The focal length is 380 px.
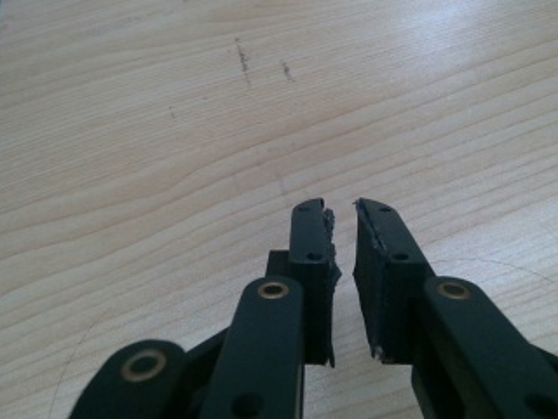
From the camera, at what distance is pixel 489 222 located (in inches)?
5.55

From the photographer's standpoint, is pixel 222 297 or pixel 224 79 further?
pixel 224 79

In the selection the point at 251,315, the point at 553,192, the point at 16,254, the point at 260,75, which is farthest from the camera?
the point at 260,75

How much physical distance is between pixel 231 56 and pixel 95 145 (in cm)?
8.7

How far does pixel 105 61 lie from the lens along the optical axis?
23.3cm

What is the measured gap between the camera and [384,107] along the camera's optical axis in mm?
178

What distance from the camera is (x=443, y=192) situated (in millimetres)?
151

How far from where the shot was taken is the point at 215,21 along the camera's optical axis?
23.3 centimetres

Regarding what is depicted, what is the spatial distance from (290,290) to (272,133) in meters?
0.122

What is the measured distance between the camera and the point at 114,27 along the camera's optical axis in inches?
9.80

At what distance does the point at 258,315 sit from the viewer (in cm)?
6.6

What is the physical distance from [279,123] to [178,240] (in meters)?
0.073

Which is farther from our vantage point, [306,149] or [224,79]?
[224,79]

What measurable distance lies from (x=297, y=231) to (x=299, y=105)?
114mm

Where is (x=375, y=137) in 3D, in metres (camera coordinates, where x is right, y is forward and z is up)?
(0.044, 0.170, 0.033)

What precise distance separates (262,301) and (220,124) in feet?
0.451

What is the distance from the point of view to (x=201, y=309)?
146mm

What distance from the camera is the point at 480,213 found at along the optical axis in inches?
5.64

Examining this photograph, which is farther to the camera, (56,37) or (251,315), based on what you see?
(56,37)

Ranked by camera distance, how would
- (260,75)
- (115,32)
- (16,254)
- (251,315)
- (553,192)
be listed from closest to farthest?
(251,315) < (553,192) < (16,254) < (260,75) < (115,32)

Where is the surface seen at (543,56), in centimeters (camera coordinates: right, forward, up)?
(12.9, 17.6, 7.5)

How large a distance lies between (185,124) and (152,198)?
4.4 cm

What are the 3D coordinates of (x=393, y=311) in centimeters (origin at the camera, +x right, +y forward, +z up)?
(2.4, 7.7, -2.1)
